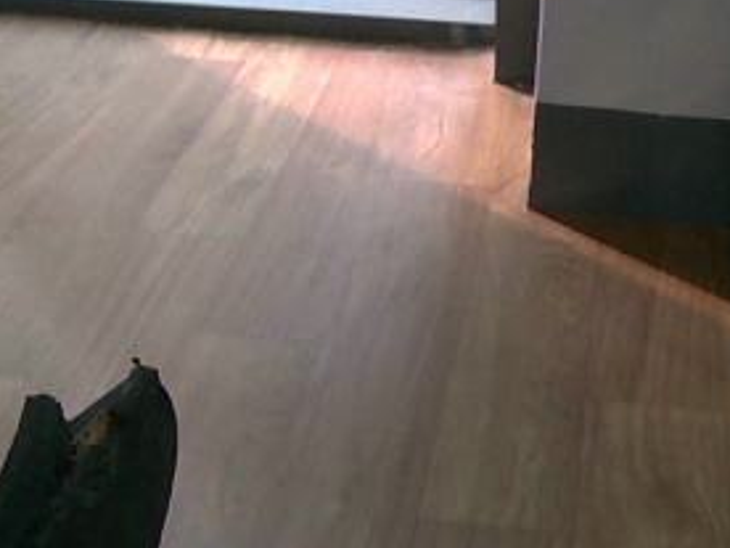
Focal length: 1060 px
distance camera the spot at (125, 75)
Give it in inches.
50.3in
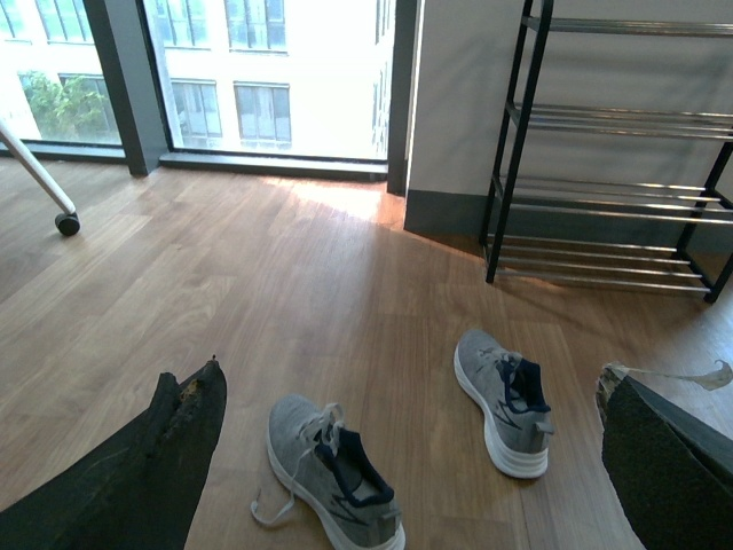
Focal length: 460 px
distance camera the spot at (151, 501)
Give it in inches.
2.8in
